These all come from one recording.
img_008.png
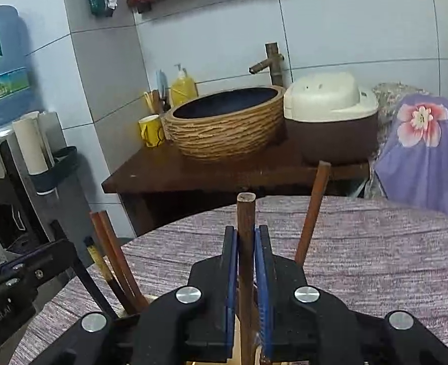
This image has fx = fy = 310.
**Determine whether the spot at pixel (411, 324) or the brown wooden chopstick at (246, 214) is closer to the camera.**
The spot at pixel (411, 324)

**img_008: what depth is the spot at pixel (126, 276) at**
24.1 cm

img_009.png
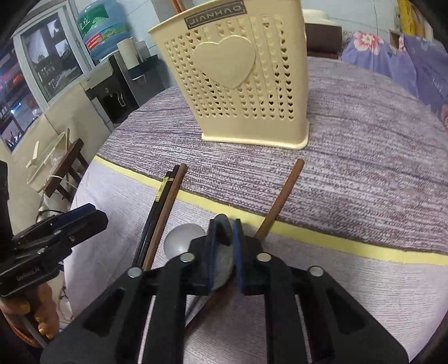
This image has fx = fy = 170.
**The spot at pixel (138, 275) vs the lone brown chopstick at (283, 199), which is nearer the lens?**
The spot at pixel (138, 275)

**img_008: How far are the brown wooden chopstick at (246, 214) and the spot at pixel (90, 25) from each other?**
100.9 cm

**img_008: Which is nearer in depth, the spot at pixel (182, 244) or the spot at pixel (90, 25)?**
The spot at pixel (182, 244)

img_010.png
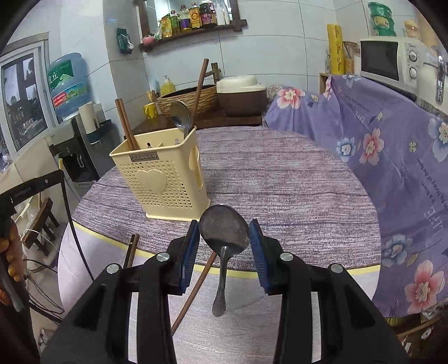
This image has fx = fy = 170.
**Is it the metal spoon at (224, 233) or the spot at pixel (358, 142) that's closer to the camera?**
The metal spoon at (224, 233)

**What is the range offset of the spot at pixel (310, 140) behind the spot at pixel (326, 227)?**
22.7 cm

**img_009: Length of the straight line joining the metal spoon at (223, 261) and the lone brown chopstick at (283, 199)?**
6.9 cm

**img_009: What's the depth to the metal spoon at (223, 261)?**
10.5 cm

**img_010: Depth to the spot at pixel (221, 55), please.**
94.6 cm

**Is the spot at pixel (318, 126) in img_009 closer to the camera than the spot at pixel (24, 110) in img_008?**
Yep

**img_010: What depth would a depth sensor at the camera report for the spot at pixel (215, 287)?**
20.3 cm

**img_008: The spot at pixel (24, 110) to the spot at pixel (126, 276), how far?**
87.9 cm

